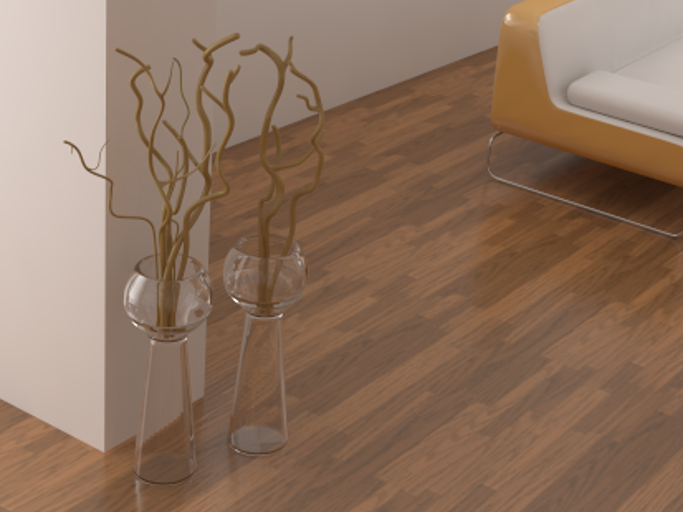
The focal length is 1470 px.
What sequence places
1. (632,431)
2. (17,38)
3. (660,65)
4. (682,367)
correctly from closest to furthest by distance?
(17,38) < (632,431) < (682,367) < (660,65)

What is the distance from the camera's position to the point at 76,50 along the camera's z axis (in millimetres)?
3281

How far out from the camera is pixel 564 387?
13.3ft

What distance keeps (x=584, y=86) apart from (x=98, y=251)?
7.35 ft

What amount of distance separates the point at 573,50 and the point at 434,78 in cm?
122

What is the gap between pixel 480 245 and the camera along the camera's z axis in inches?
191

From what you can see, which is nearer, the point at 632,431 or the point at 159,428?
the point at 159,428

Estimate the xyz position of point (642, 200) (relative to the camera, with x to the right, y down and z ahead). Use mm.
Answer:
(1098, -200, 5281)

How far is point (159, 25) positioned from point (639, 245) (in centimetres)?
219

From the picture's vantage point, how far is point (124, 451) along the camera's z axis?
3683 mm

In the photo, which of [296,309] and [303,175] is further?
[303,175]

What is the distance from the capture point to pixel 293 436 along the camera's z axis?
3776mm

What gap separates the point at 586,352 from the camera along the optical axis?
13.9 ft

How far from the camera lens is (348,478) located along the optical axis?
11.9 ft

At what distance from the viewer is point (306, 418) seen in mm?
3855

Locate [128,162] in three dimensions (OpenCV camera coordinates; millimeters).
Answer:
(-483, -215, 3398)

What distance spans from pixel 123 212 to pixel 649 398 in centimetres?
155

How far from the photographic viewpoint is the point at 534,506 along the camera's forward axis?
3.55 m

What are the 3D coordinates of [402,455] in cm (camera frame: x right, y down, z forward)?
(16, 50, 373)

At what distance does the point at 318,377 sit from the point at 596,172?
1893mm

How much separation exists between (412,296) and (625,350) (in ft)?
2.22

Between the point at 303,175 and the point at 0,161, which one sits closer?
the point at 0,161

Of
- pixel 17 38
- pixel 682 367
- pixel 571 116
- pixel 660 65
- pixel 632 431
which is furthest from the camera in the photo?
pixel 660 65
